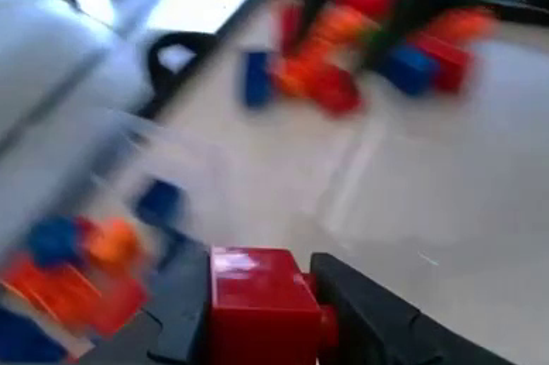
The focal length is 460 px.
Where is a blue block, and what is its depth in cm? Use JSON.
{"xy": [411, 68], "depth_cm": 39.8}
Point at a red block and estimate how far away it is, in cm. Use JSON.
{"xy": [267, 319], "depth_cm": 7.5}
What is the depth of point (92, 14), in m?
2.401
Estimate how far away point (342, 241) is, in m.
0.335
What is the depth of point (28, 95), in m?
2.027
